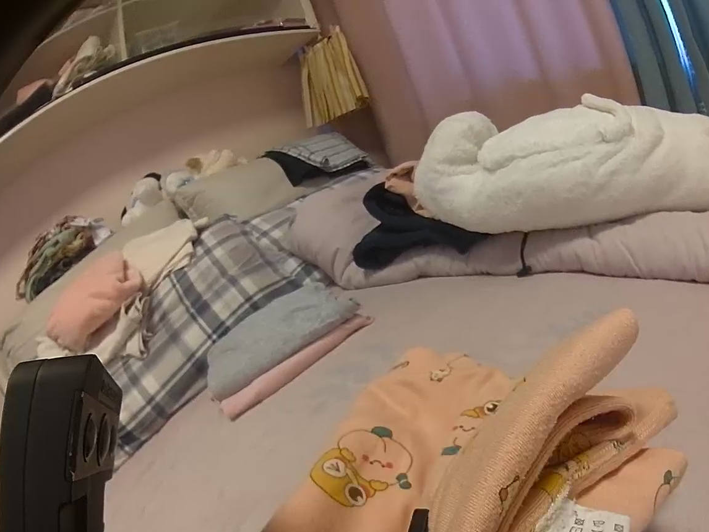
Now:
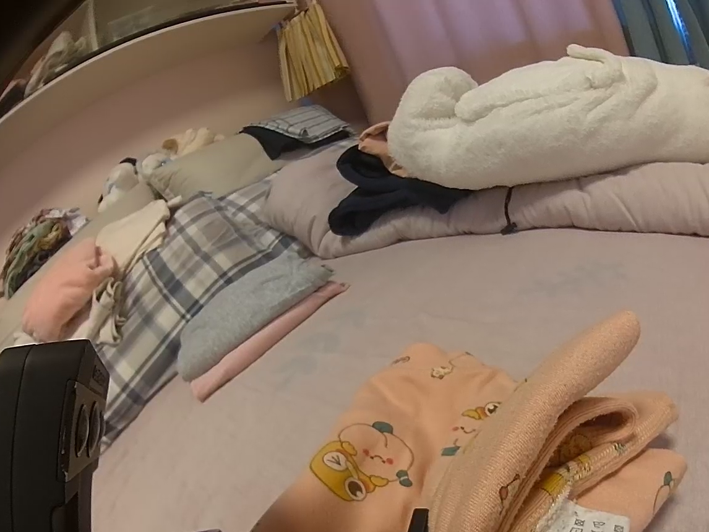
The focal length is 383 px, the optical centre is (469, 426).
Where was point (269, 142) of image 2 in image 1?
[291, 168]
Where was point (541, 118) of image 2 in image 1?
[556, 170]
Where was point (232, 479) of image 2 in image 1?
[273, 492]
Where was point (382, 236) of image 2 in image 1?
[403, 272]
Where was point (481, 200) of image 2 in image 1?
[498, 243]
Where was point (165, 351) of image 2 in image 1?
[191, 369]
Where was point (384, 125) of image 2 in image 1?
[409, 166]
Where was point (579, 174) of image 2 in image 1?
[589, 222]
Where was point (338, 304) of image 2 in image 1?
[365, 336]
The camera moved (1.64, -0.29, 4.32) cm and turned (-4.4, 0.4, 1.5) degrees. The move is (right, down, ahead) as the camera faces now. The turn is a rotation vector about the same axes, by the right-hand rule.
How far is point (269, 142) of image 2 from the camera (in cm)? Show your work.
In image 1: (291, 168)
Lens distortion: too large to triangulate
Depth by eye ≈ 78.2 cm
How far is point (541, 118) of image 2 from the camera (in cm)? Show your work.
In image 1: (556, 170)
Lens distortion: too large to triangulate
Depth by eye ≈ 31.9 cm
